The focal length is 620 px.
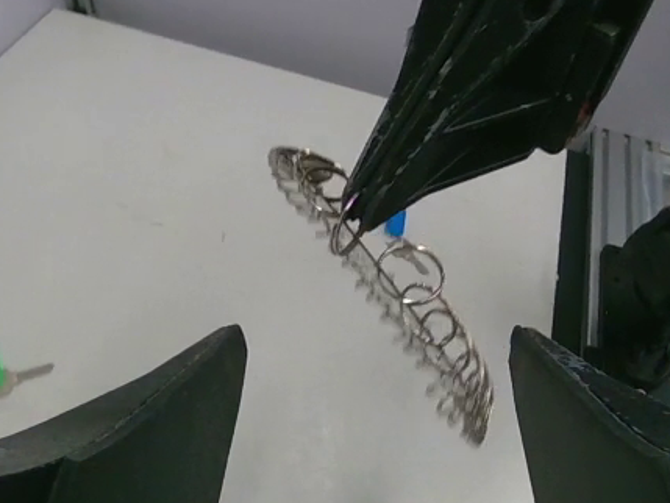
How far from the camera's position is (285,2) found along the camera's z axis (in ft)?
2.668

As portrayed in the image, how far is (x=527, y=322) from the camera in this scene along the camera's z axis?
0.602 meters

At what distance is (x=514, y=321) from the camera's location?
0.603 meters

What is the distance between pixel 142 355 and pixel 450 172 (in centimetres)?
41.3

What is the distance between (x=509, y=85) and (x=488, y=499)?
1.293ft

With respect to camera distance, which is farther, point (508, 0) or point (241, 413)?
point (241, 413)

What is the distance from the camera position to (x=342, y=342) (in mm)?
570

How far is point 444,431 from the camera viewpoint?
1.720ft

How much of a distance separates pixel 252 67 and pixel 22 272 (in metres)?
0.384

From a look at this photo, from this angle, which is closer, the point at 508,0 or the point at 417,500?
the point at 508,0

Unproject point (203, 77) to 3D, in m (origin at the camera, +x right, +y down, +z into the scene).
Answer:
(-0.162, -0.217, 0.785)

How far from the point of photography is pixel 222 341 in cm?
13.7

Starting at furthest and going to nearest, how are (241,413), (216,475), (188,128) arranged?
(188,128) > (241,413) > (216,475)

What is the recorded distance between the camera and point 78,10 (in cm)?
90.1

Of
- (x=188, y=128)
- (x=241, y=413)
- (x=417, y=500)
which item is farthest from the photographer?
(x=188, y=128)

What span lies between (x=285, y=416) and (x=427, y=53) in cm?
39.6

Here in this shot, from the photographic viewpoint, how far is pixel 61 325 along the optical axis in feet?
1.828

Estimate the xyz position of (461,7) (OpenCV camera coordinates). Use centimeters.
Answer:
(3.8, -7.4, 18.4)

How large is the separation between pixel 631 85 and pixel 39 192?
697 millimetres

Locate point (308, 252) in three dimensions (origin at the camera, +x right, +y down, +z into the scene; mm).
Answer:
(-26, 1, 631)

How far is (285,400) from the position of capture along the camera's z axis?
1.740ft

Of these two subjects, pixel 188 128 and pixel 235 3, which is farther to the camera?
pixel 235 3

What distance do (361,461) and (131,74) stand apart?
54.8cm
